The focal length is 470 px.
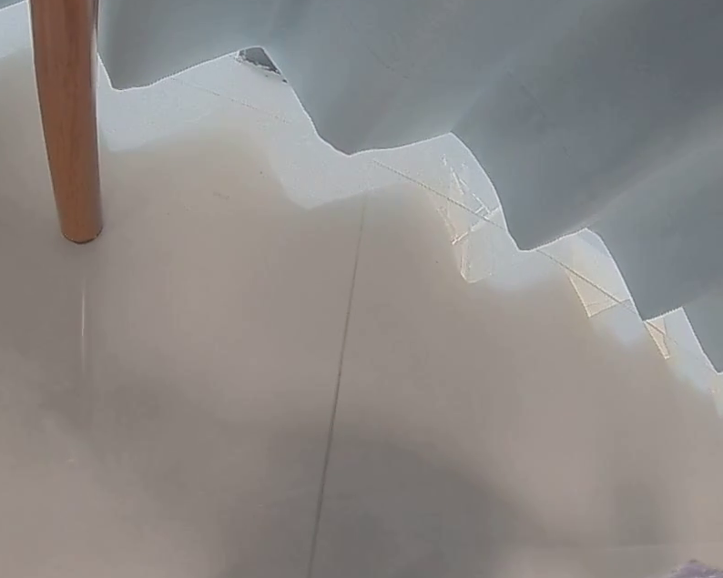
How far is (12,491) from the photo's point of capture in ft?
0.670

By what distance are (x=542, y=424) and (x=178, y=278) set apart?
0.341m

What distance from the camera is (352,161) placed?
45.2cm

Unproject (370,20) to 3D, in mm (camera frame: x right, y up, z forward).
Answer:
(7, 183, 313)

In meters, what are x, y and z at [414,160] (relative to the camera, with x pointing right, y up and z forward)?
(0.054, 0.133, 0.495)

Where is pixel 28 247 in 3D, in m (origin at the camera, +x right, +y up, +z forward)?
(-0.217, 0.039, 0.275)

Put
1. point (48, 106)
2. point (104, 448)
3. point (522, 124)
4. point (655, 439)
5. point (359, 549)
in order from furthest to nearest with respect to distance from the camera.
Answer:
1. point (655, 439)
2. point (522, 124)
3. point (359, 549)
4. point (104, 448)
5. point (48, 106)

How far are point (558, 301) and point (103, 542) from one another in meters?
0.490

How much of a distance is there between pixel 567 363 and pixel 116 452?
43.3 cm

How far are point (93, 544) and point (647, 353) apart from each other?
0.649m

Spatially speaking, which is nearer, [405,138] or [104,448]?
[104,448]

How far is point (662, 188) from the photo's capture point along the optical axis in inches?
17.97

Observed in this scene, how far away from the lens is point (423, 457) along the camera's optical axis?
13.38 inches

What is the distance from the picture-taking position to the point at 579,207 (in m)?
0.396

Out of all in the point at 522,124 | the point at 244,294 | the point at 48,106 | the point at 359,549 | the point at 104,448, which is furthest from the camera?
the point at 522,124

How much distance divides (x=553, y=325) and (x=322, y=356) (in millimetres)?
278

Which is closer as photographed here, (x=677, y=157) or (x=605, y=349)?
(x=677, y=157)

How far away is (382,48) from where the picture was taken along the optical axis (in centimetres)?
32.0

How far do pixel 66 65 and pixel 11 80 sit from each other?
0.233 meters

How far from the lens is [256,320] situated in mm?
327

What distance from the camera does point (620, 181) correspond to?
0.366m

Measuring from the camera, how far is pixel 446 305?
423mm

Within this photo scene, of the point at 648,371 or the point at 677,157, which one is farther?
the point at 648,371
